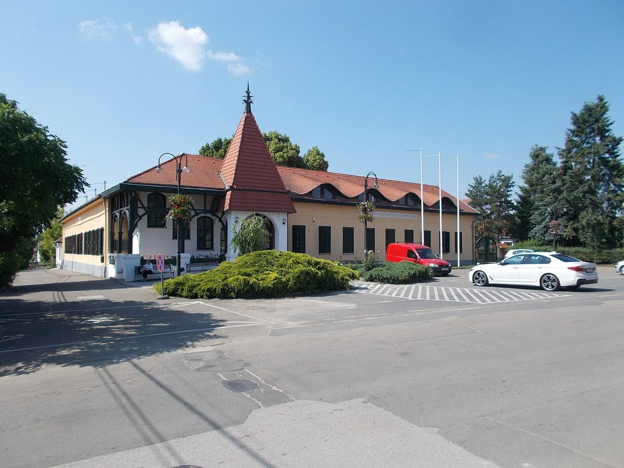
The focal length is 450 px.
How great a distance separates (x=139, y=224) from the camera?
26.0m

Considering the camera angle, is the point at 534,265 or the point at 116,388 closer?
the point at 116,388

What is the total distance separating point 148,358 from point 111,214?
24.4 m

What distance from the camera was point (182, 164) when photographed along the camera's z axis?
2873 cm

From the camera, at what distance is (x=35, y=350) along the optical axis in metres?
8.78

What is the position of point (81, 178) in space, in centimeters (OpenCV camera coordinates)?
(-666, -160, 1288)

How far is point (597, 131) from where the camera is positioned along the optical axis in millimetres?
49094

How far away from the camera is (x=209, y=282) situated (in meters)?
17.1

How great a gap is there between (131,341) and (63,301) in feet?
30.3

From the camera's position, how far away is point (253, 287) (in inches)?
672

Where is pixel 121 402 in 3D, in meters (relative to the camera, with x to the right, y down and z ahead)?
(-2.35, 2.08, 5.49)

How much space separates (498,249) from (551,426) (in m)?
50.1

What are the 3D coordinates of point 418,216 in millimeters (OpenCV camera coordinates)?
(8989, -1509, 37719)

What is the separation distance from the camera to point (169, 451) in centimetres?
412

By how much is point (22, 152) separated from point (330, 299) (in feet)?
35.2

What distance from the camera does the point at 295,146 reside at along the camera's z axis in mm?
49156

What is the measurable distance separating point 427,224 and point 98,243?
26.5 m

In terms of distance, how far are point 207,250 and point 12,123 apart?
17891 millimetres

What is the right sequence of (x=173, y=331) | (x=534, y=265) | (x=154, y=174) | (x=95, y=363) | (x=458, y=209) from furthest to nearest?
1. (x=458, y=209)
2. (x=154, y=174)
3. (x=534, y=265)
4. (x=173, y=331)
5. (x=95, y=363)

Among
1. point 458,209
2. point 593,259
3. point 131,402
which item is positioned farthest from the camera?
point 593,259

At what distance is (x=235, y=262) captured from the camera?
1864cm

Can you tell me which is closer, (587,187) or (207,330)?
(207,330)

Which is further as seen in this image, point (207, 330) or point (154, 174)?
point (154, 174)
